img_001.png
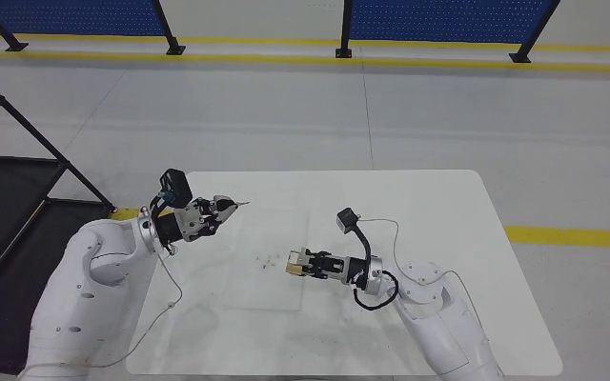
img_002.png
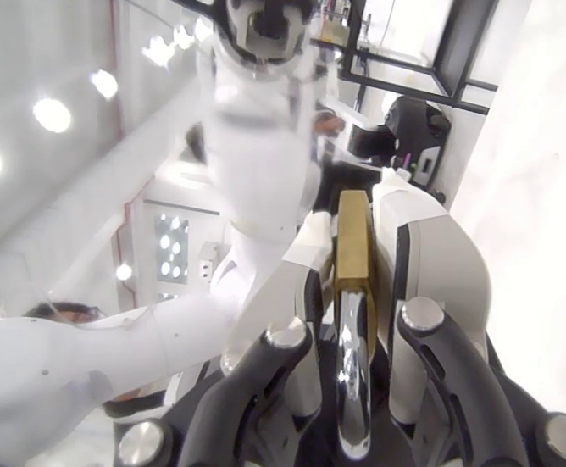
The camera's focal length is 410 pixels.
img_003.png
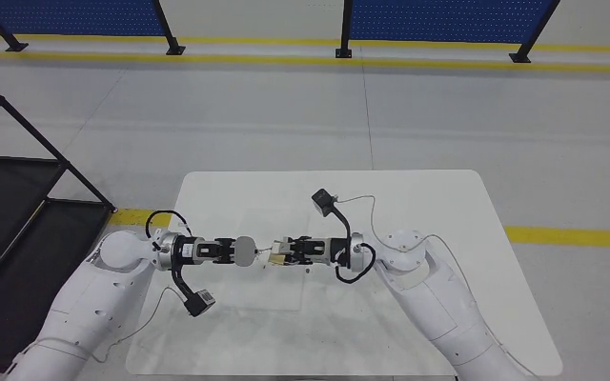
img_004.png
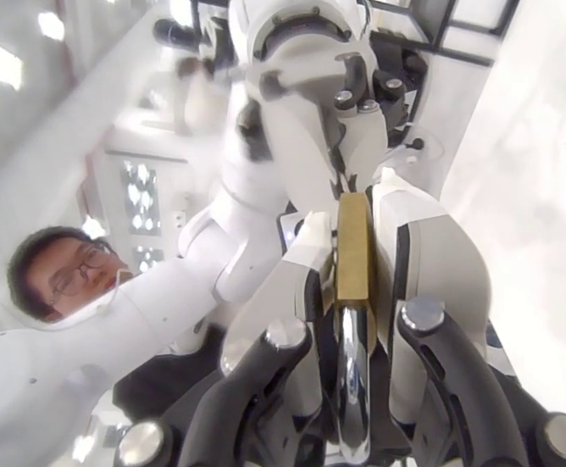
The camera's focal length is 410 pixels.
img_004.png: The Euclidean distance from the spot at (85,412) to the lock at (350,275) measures 0.48 m.
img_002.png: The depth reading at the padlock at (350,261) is 0.10 m.
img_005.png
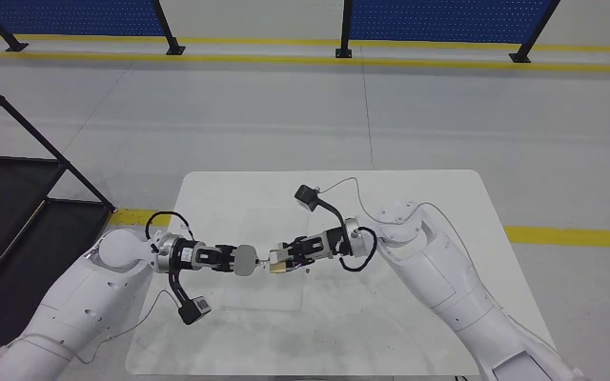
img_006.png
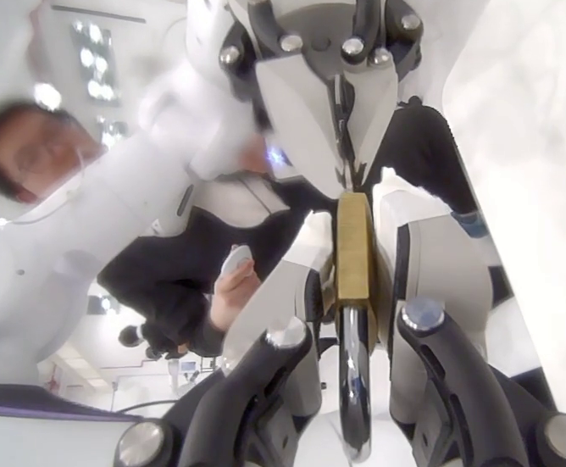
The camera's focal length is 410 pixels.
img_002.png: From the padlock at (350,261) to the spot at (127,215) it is 5.52 m.
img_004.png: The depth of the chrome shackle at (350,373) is 0.10 m.
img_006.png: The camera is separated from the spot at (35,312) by 0.43 m.
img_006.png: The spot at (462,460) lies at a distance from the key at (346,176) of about 0.10 m.
